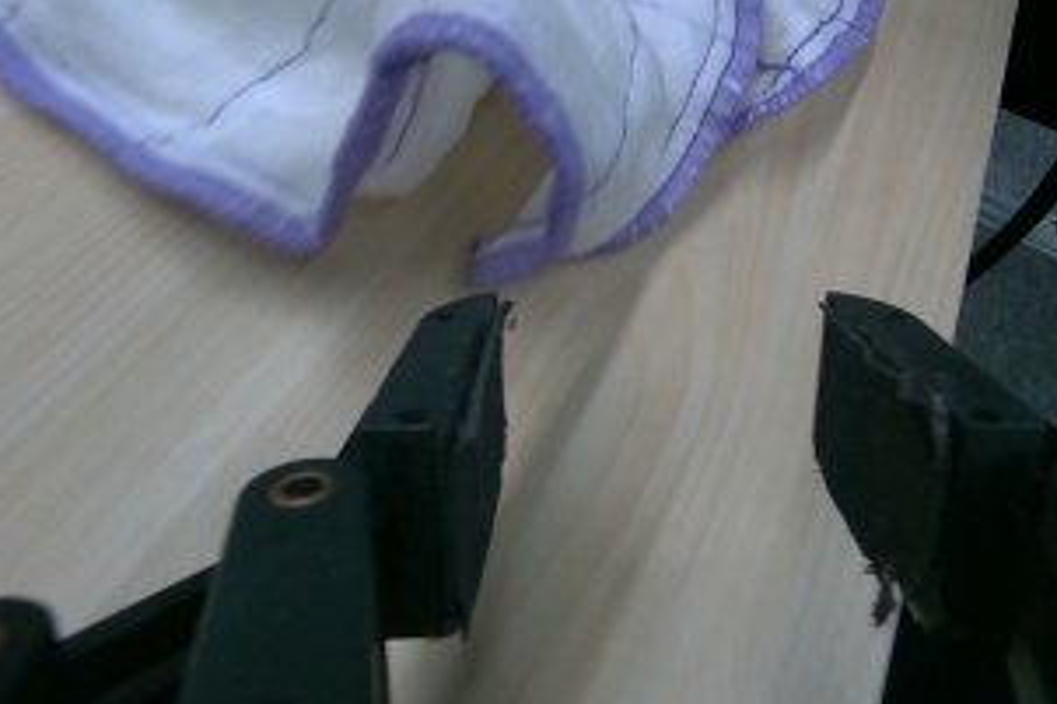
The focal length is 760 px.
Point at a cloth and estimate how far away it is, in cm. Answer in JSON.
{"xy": [264, 26], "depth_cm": 15.7}
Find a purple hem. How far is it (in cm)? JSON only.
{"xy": [845, 43], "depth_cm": 18.3}
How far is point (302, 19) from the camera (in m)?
0.156
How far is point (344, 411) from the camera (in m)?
0.128
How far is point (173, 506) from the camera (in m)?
0.113
